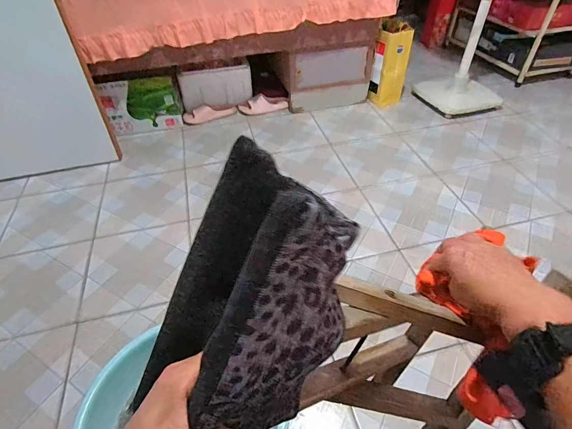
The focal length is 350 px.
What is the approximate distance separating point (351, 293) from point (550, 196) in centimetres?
112.9

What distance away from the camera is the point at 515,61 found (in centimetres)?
167.7

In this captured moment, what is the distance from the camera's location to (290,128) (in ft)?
4.81

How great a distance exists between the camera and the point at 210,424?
214 mm

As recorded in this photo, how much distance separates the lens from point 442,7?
77.32 inches

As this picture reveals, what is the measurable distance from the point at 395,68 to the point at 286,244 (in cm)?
152.8

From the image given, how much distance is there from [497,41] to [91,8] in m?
1.77

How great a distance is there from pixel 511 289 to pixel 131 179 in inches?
47.44

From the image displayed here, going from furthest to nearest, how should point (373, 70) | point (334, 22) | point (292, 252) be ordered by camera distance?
point (373, 70)
point (334, 22)
point (292, 252)

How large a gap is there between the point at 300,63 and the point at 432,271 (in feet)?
4.01

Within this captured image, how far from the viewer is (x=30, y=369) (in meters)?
0.79

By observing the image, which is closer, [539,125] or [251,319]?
[251,319]

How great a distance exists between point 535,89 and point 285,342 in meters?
1.95

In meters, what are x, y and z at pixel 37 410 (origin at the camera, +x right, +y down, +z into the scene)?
(-0.524, 0.415, 0.731)

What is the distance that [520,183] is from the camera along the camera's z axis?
45.18 inches

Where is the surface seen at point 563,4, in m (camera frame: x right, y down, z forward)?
(1.238, -0.937, 1.564)

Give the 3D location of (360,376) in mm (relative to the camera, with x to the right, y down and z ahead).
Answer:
(77, 168, 360)

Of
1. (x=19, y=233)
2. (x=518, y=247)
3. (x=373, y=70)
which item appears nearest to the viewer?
(x=518, y=247)

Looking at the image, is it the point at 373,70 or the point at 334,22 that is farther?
the point at 373,70

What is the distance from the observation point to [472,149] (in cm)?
128.9

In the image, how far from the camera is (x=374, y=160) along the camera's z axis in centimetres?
130.0

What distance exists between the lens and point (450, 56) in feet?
6.64

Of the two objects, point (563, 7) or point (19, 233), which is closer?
point (19, 233)
